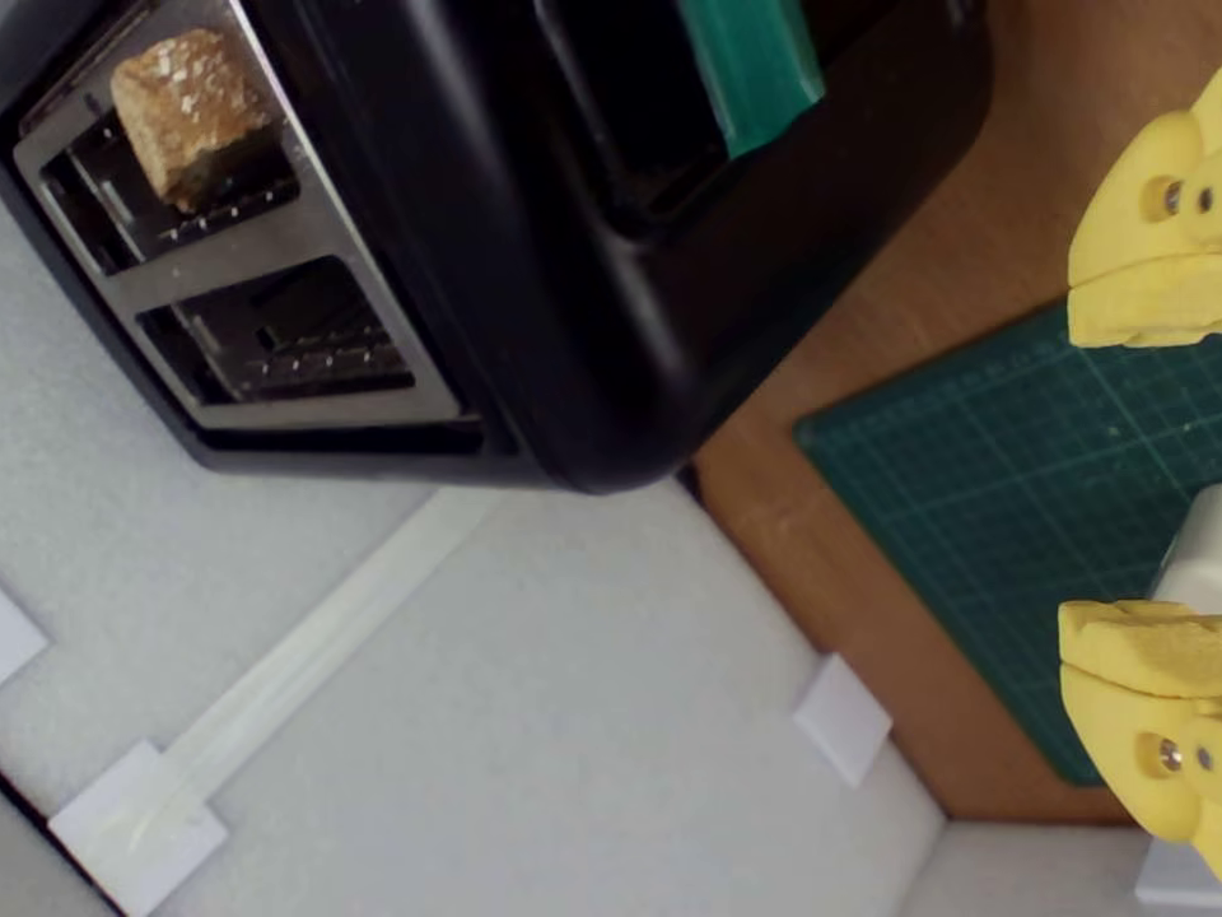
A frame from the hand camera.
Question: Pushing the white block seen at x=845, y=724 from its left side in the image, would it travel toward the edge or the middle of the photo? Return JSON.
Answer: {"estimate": "the edge"}

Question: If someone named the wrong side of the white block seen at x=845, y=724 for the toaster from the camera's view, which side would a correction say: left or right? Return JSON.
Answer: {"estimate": "left"}

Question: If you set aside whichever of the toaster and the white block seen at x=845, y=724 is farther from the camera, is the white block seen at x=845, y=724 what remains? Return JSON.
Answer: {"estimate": "no"}

